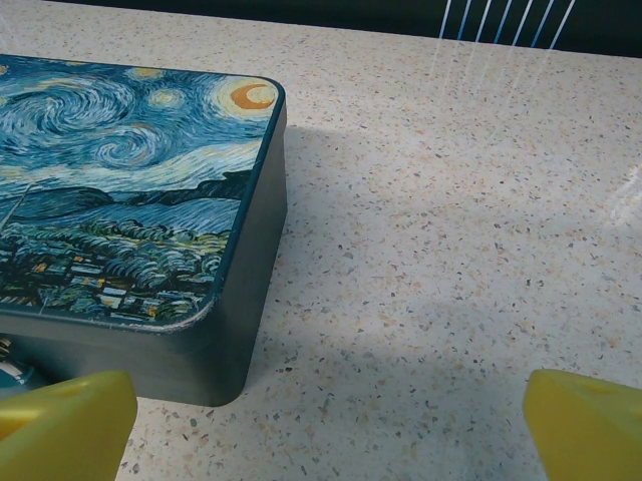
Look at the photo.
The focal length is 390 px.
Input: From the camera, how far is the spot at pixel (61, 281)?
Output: 11.0 cm
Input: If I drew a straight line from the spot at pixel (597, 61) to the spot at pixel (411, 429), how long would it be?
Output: 38.7 cm
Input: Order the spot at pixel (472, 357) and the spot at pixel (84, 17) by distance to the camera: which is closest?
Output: the spot at pixel (472, 357)
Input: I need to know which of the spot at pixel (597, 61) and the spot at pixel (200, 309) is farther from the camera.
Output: the spot at pixel (597, 61)
